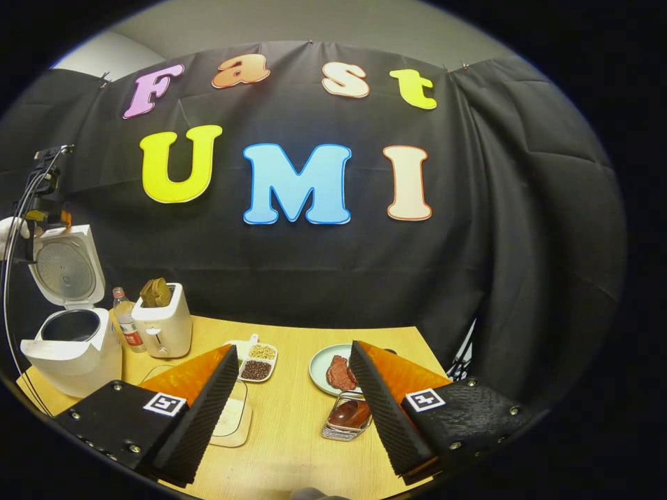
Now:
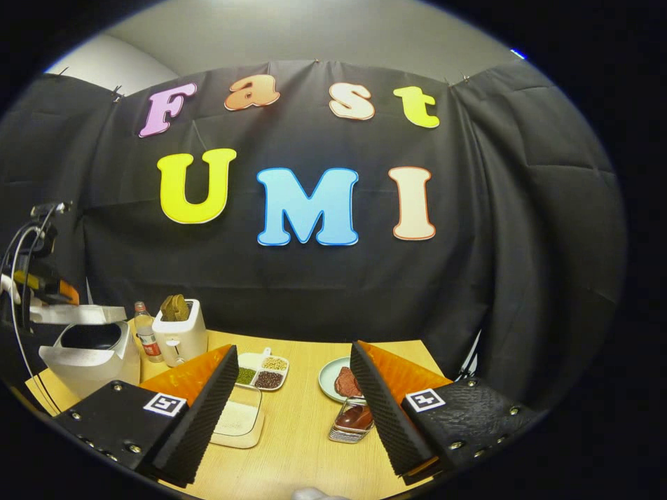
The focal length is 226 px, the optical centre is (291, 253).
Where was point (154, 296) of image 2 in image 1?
[134, 281]
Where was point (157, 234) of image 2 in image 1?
[140, 216]
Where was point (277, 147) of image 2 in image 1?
[265, 123]
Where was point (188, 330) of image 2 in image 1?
[169, 317]
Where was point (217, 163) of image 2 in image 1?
[202, 140]
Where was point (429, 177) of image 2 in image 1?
[426, 157]
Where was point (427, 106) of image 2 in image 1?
[424, 88]
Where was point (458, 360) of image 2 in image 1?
[453, 348]
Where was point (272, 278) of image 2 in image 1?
[258, 259]
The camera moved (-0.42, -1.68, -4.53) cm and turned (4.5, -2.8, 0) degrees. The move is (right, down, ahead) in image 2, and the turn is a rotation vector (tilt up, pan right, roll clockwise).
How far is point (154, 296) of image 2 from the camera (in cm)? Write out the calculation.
In image 1: (134, 281)
Lens distortion: too large to triangulate
Depth by eye ≈ 81.8 cm
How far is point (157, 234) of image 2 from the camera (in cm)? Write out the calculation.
In image 1: (140, 216)
Lens distortion: too large to triangulate
Depth by eye ≈ 78.4 cm
